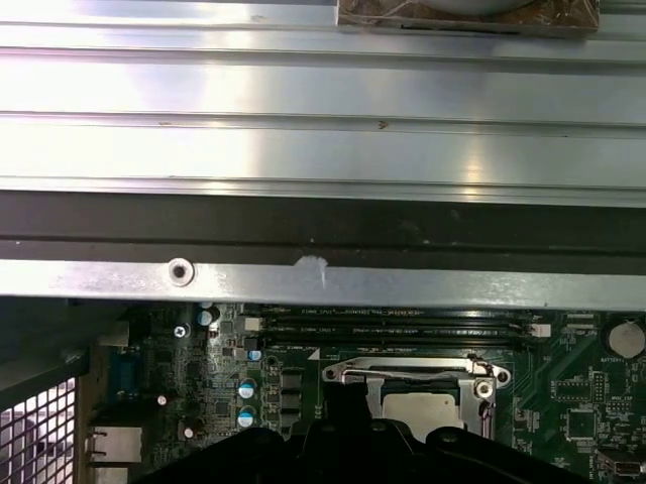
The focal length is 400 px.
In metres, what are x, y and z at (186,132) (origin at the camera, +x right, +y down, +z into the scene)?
(-0.084, -0.071, 0.249)

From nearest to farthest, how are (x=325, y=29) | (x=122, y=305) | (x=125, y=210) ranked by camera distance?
1. (x=125, y=210)
2. (x=122, y=305)
3. (x=325, y=29)

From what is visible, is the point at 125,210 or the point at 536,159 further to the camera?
the point at 536,159

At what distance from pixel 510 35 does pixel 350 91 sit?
0.107 m

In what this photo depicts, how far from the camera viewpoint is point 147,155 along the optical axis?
0.248 metres

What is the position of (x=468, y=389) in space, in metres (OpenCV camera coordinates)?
(0.079, 0.076, 0.212)

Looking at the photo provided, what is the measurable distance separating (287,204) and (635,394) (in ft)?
0.821

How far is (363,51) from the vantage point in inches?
9.77

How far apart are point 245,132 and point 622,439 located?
0.915 ft

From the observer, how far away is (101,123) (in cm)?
24.7

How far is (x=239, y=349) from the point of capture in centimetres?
21.5

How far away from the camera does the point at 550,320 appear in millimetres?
218

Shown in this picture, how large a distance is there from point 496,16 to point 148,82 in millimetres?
217

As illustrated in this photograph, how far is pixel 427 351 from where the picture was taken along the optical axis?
217mm

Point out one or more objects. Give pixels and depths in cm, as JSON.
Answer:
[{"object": "cpu cover", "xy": [404, 375], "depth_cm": 21.4}]

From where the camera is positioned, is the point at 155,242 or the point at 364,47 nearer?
the point at 155,242

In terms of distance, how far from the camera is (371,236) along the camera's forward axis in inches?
2.75

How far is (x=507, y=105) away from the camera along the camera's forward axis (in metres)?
0.252
